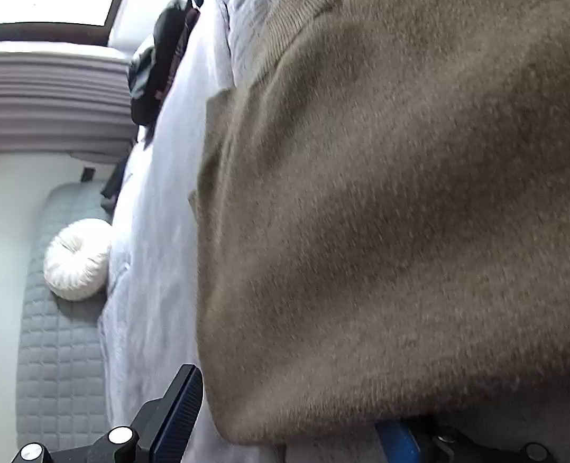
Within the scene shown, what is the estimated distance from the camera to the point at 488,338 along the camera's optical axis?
0.218 ft

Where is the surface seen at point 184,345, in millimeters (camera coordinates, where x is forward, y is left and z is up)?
(292, 99, -109)

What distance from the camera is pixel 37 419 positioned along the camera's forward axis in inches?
32.25

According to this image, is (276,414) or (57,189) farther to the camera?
(57,189)

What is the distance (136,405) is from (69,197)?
1.453 meters

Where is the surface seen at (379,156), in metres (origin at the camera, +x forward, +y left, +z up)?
(0.104, -0.031, 0.026)

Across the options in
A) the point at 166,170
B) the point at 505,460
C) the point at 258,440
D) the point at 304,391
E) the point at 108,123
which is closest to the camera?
the point at 505,460

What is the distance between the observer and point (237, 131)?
19.0cm

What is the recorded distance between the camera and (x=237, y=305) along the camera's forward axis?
0.175 m

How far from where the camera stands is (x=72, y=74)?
4.555 feet

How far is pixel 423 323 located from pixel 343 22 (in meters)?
0.136

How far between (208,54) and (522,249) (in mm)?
463

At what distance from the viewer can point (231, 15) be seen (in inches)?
15.54

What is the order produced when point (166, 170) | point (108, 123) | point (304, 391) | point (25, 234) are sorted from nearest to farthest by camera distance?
1. point (304, 391)
2. point (166, 170)
3. point (25, 234)
4. point (108, 123)

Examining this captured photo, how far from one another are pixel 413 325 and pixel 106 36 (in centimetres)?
212.8

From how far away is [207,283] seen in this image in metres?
0.213

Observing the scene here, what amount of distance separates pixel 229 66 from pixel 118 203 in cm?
114.5

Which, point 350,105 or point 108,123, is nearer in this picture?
point 350,105

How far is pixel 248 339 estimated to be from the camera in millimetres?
162

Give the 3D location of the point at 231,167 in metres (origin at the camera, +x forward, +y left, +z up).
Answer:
(0.194, 0.032, 0.039)

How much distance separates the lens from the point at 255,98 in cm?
17.8

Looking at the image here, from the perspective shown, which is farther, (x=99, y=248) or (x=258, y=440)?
(x=99, y=248)

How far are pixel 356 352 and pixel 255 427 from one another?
8.1cm
